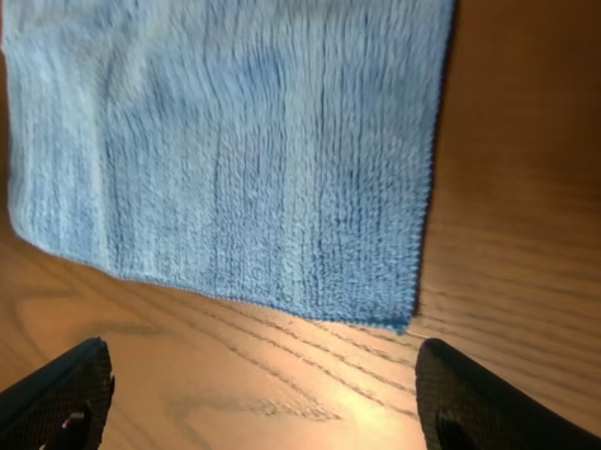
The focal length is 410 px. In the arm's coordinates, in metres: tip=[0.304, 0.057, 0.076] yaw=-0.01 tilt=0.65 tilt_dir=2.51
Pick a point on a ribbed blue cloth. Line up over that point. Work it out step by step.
Ribbed blue cloth: at (225, 113)
Going straight down, the gripper lands at: (367, 296)
Gap right in the image ≈ -0.073 m
Gap up in the image ≈ 0.078 m
Image right, in the arm's axes = (cos(yaw), sin(yaw)) = (cos(-0.01), sin(-0.01)) = (1.000, -0.010)
Image up, in the arm's axes = (-sin(yaw), cos(yaw)) = (0.010, 1.000)
Move = gap right × image right + gap up × image up = -0.073 × (1.000, -0.010) + 0.078 × (0.010, 1.000) = (-0.072, 0.079) m
New position = tip + move = (0.304, 0.057) + (-0.072, 0.079) = (0.232, 0.136) m
Length of the move = √((-0.072)² + 0.079²) = 0.107 m
Already lined up (within 0.02 m)? 0.107 ≥ 0.02, so no
